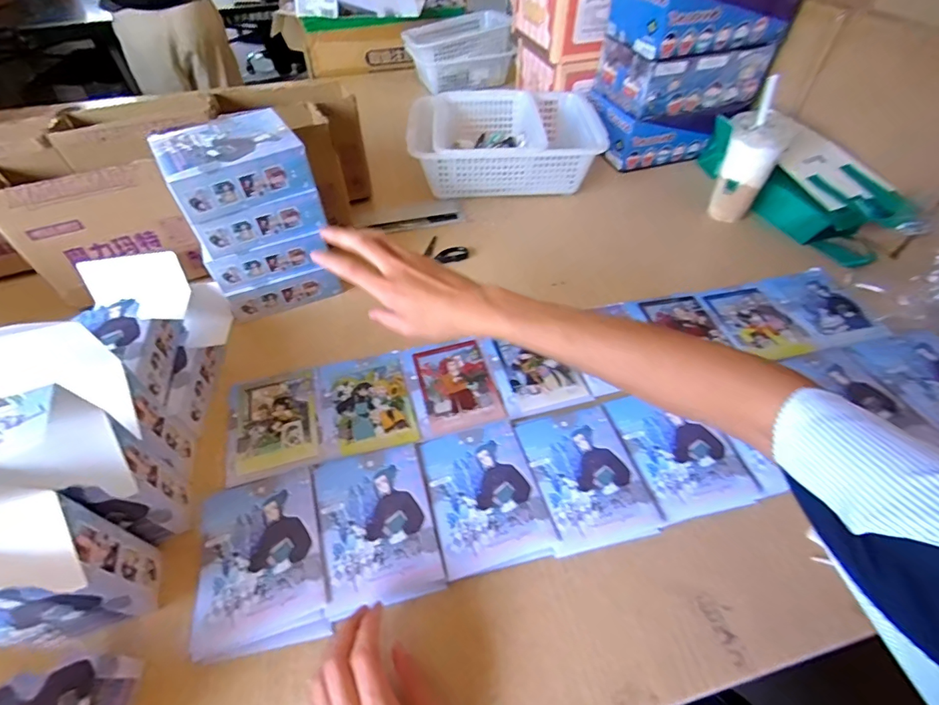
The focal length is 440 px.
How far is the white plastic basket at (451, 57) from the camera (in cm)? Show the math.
Edges: (403, 46), (511, 32)
Physical size ≈ 27.9 cm
Size in pixels = sqrt((511 - 403)^2 + (46 - 32)^2) = 109 px
Distance from the camera = focal length * physical size / size in pixels = 440 * 27.9 / 109 = 112.6 cm
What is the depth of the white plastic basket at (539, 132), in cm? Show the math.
Edges: (407, 146), (609, 140)
Physical size ≈ 39.2 cm
Size in pixels = sqrt((609 - 407)^2 + (146 - 140)^2) = 202 px
Distance from the camera = focal length * physical size / size in pixels = 440 * 39.2 / 202 = 85.4 cm
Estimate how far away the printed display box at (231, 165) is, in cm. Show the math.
Edges: (165, 182), (300, 140)
Physical size ≈ 17.4 cm
Size in pixels = sqrt((300 - 165)^2 + (182 - 140)^2) = 141 px
Distance from the camera = focal length * physical size / size in pixels = 440 * 17.4 / 141 = 54.3 cm
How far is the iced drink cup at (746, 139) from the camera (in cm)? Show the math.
Edges: (780, 78), (709, 202)
Physical size ≈ 22.9 cm
Size in pixels = sqrt((780 - 709)^2 + (202 - 78)^2) = 143 px
Distance from the camera = focal length * physical size / size in pixels = 440 * 22.9 / 143 = 70.5 cm
